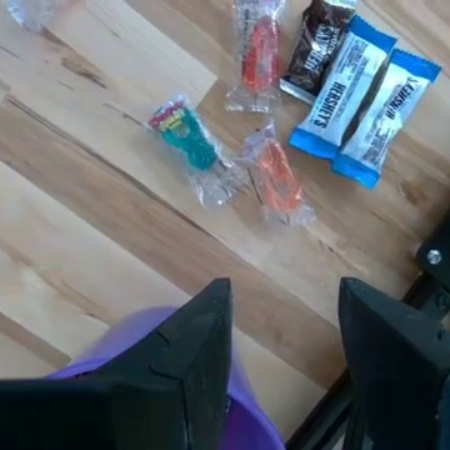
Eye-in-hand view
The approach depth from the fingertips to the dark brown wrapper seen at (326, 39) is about 19 cm.
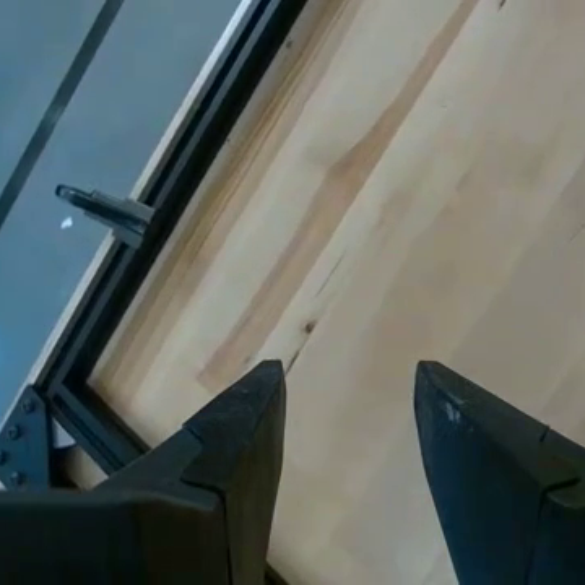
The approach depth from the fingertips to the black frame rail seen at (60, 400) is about 19 cm.
